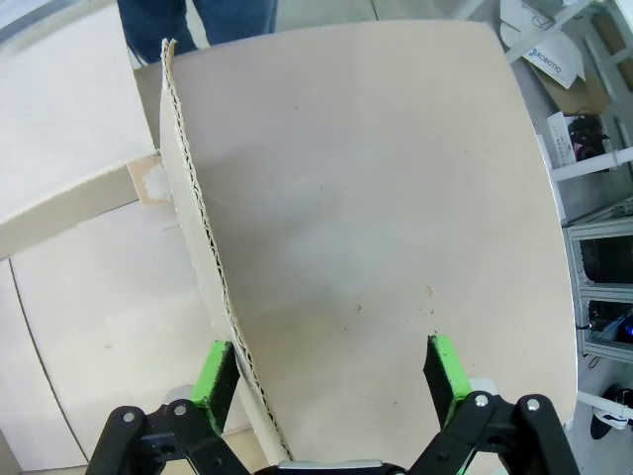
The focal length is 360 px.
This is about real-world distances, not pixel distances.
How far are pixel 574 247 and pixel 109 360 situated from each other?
6.005 ft

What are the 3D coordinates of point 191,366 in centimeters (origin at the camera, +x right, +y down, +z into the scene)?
(-12.1, 11.5, 31.7)

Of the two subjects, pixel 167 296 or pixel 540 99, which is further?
pixel 540 99

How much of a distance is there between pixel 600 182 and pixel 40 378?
7.376 feet

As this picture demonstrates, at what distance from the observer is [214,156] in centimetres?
33.0

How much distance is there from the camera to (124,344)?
0.306 meters

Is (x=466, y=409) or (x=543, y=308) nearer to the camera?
(x=466, y=409)

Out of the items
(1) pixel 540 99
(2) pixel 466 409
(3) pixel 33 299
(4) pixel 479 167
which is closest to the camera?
(2) pixel 466 409

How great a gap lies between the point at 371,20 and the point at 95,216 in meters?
1.400

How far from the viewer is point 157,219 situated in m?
0.316

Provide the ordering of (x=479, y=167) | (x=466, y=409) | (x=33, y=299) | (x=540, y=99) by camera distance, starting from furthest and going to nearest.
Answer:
(x=540, y=99) > (x=479, y=167) > (x=33, y=299) > (x=466, y=409)

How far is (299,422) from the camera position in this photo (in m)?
0.335

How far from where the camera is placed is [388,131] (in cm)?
36.1

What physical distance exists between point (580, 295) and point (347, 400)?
1656mm

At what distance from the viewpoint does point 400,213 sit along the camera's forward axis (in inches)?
14.13

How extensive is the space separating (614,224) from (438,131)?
141.6 centimetres

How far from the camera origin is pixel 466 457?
0.247 feet

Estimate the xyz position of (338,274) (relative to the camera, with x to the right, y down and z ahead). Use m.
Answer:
(0.020, 0.027, 0.346)

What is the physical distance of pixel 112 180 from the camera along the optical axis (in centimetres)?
22.5

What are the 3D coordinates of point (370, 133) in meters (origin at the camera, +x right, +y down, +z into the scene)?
(0.055, -0.118, 0.357)

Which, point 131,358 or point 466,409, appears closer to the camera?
point 466,409

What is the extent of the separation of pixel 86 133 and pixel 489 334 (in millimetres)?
436

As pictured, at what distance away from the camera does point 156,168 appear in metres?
0.217
